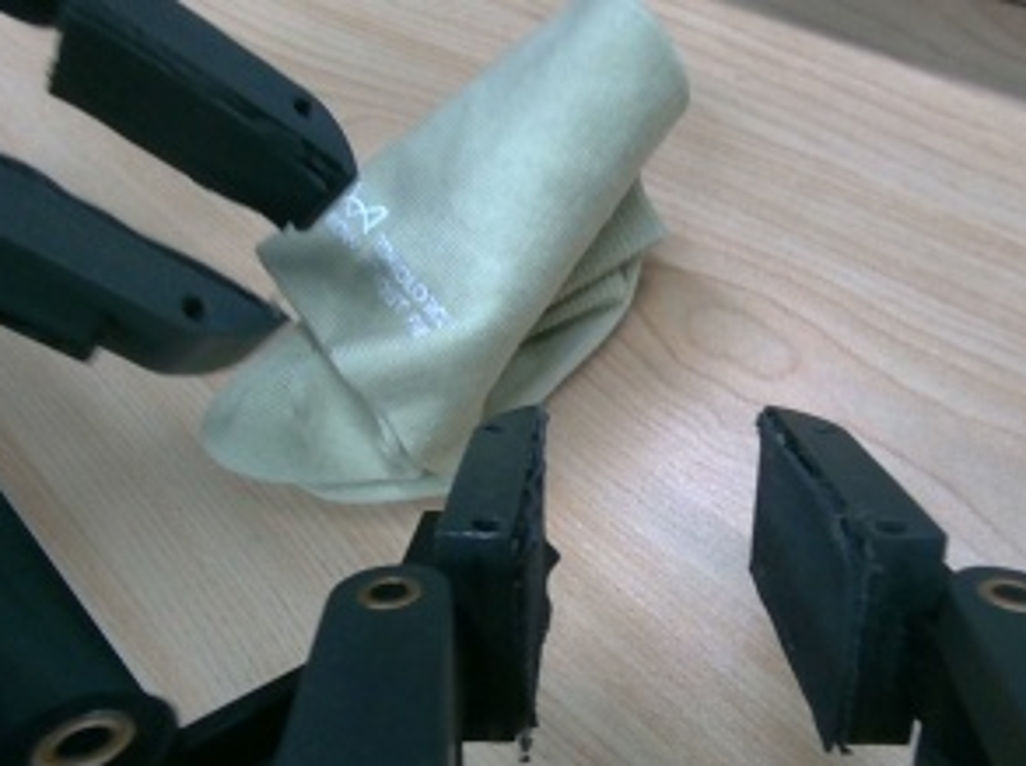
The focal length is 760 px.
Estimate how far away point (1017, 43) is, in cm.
16.7
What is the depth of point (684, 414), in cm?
15.0
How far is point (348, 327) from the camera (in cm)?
13.0
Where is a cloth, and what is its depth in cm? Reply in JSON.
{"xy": [460, 274], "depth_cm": 12.6}
